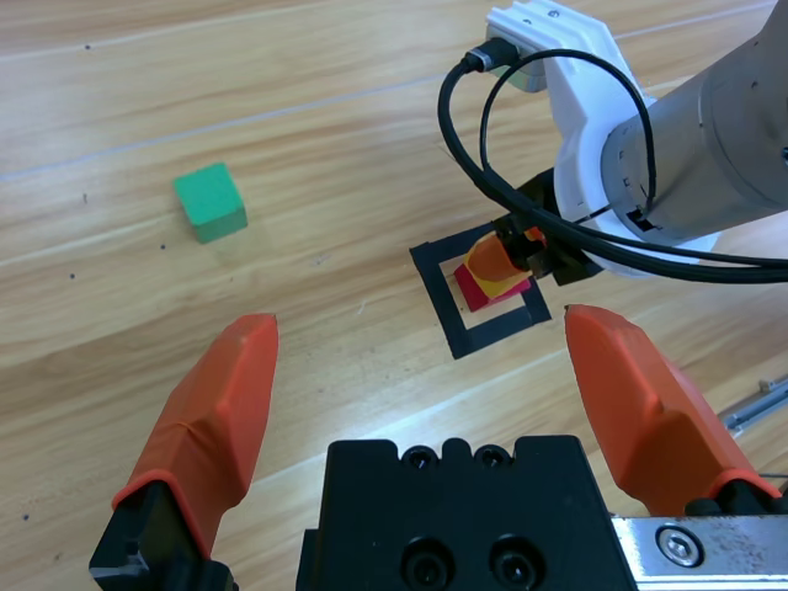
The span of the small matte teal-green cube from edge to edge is 3.9 cm.
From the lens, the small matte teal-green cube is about 35.4 cm away.
